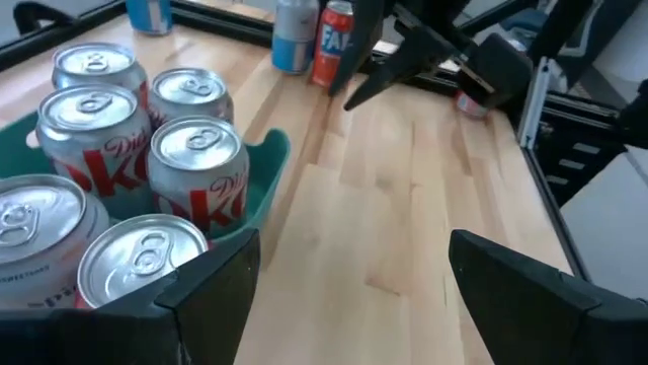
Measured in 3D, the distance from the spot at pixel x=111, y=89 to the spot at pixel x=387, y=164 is 31 centimetres.
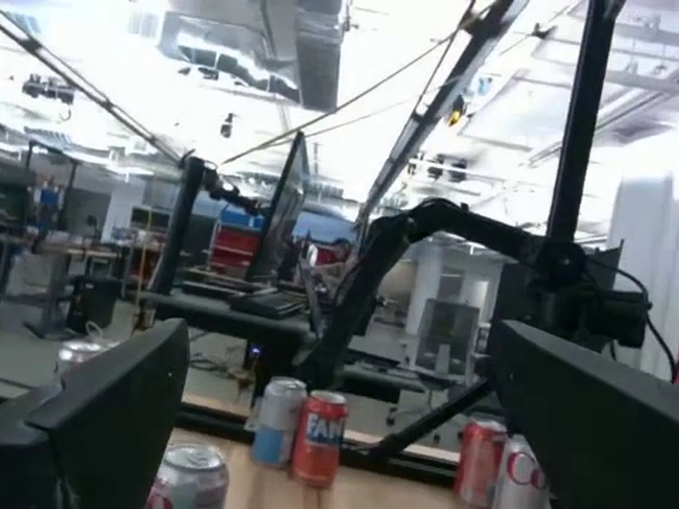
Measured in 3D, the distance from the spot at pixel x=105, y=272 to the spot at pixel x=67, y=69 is 202 centimetres.
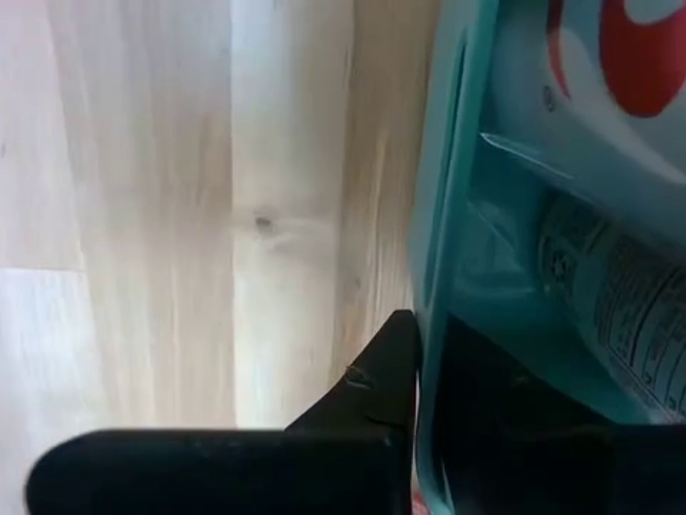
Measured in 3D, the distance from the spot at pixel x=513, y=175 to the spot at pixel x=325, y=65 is 6 centimetres.
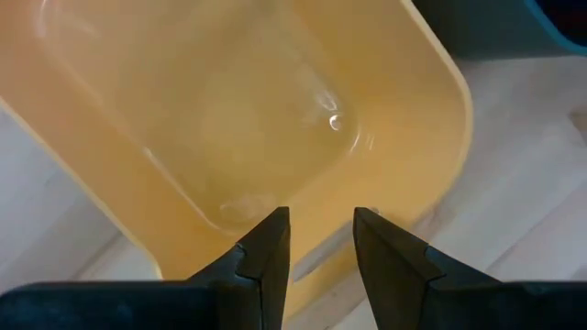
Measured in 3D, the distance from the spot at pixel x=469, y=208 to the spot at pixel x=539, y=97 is 8 centimetres.
